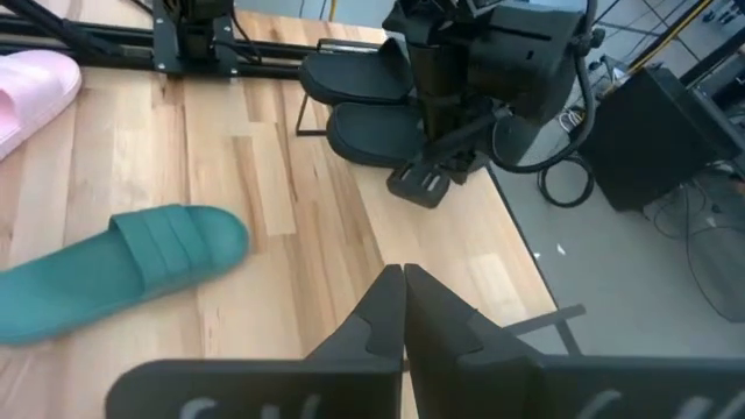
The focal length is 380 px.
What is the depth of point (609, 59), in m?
2.793
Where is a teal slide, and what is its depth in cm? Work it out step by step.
Location: (118, 274)
Endpoints: (103, 231), (131, 307)
Span in the image = √((131 − 103)² + (307 − 231)²) = 81 px
Actual span ≈ 9.4 cm
Distance from the camera = focal length × actual span / span in the image = 380 × 9.4 / 81 = 44.1 cm
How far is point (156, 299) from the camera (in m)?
0.438
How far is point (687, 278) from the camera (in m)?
2.078
